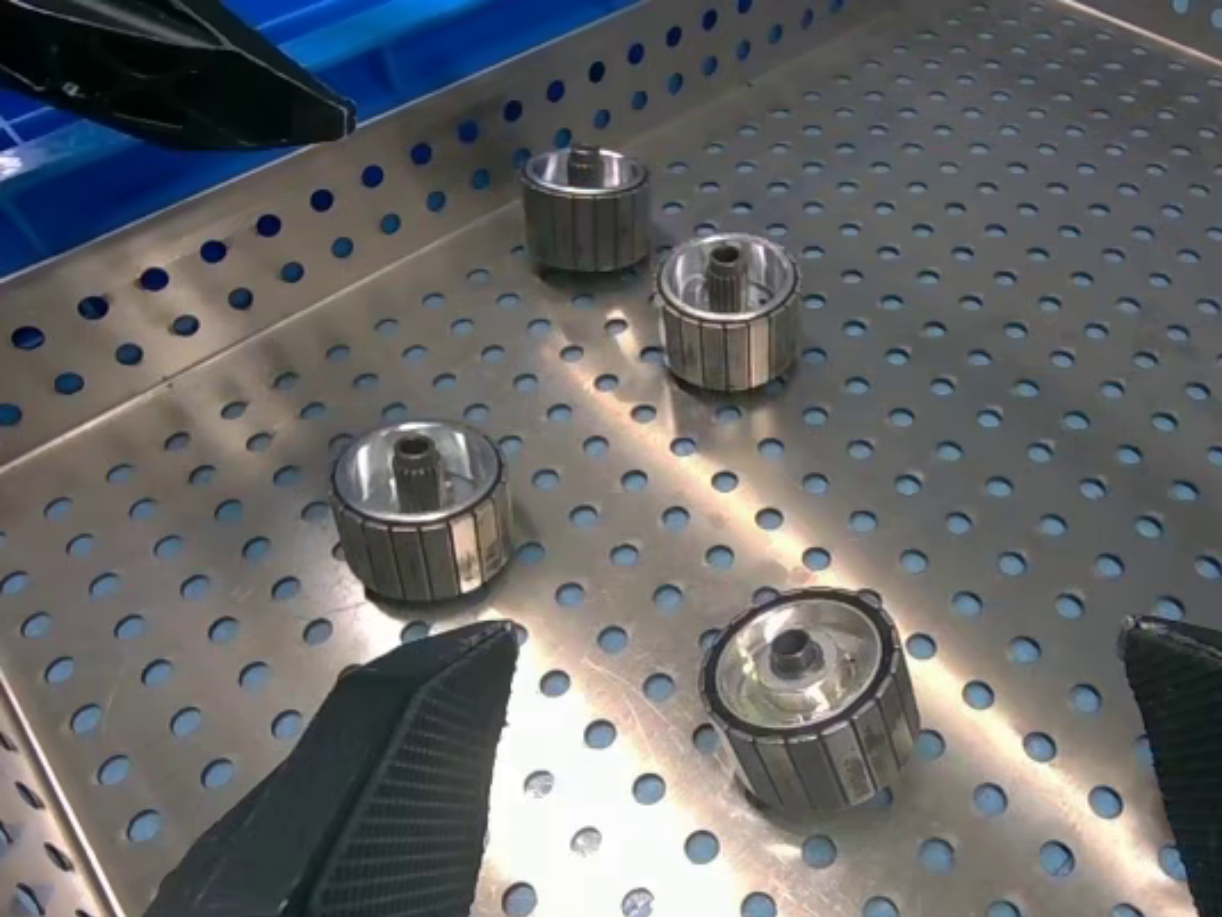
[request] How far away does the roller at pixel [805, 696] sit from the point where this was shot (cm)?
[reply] 16.5 centimeters, roughly.
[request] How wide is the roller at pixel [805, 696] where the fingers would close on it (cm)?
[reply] Around 3.6 centimeters across.
